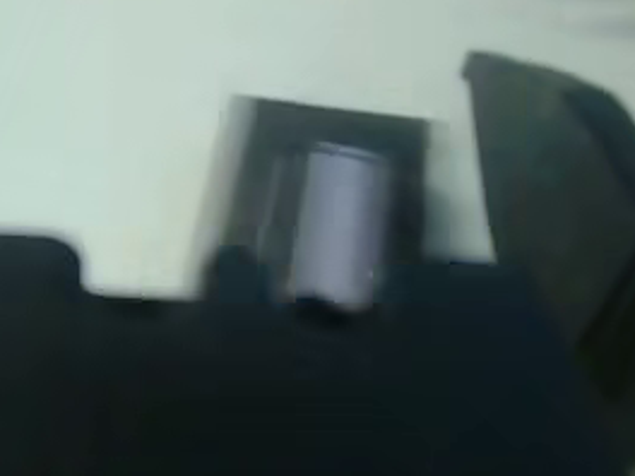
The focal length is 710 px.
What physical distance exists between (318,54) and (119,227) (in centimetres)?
9.1

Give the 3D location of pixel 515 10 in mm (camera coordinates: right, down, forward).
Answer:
(68, -78, 250)

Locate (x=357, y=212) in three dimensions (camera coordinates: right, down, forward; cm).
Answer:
(1.0, -0.7, 18.7)

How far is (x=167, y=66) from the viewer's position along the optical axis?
0.774 feet

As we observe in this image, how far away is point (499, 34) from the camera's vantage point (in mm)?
245

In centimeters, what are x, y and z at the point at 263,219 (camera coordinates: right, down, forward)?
(-1.4, -0.5, 18.6)

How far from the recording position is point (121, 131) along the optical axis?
222 mm

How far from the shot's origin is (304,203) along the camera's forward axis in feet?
0.618

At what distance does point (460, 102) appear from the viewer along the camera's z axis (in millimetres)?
231

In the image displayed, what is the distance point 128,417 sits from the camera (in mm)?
47

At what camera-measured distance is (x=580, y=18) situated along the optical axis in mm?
248

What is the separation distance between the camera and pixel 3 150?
0.218m

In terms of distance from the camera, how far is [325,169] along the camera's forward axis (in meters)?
0.194
